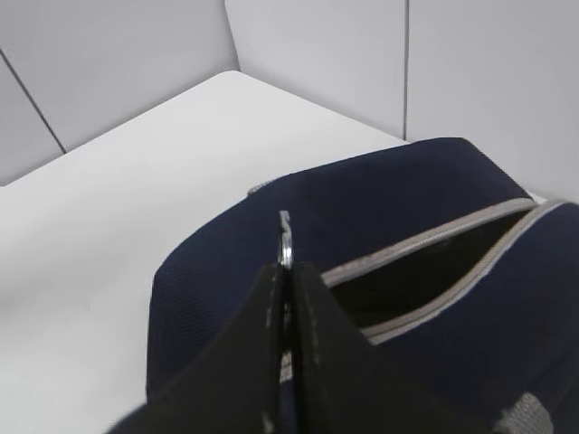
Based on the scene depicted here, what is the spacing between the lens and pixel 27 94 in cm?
66.0

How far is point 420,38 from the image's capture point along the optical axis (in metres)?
0.512

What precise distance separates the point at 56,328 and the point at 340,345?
0.482m

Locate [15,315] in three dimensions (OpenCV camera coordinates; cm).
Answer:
(-30.5, 12.7, 49.6)

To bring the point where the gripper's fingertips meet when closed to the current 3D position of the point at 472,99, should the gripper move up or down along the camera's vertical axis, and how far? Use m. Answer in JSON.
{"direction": "up", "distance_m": 0.139}

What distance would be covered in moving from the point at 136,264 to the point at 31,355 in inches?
5.34

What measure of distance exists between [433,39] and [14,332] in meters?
0.558

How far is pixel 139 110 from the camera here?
0.794 m

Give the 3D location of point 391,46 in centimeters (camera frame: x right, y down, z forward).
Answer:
(12.3, -19.0, 55.1)

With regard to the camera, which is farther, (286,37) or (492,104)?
(286,37)

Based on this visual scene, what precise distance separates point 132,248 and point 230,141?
0.230 metres

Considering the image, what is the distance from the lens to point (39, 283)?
1.731ft

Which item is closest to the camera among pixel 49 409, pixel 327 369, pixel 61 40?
pixel 327 369

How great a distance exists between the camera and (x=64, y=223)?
0.603m

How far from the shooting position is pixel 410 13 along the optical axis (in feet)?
1.651

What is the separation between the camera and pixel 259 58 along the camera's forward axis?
31.60 inches

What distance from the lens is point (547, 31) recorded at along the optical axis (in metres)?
0.402

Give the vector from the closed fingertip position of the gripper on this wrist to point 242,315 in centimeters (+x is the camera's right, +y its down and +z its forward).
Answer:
(-0.9, -0.2, -3.2)

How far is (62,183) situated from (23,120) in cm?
11.1

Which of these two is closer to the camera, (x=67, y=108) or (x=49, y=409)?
(x=49, y=409)

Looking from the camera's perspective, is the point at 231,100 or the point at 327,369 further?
the point at 231,100

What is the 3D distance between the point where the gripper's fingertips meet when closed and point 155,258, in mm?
440

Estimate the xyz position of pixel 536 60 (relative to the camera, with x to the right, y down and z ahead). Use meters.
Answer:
(0.232, -0.133, 0.425)

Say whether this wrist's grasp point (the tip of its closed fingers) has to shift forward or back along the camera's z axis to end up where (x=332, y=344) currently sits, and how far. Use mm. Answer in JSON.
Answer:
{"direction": "back", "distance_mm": 42}

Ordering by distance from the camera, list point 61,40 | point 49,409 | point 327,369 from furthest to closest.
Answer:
point 61,40 → point 49,409 → point 327,369

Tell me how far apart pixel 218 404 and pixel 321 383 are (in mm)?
16

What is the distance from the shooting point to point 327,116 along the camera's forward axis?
693mm
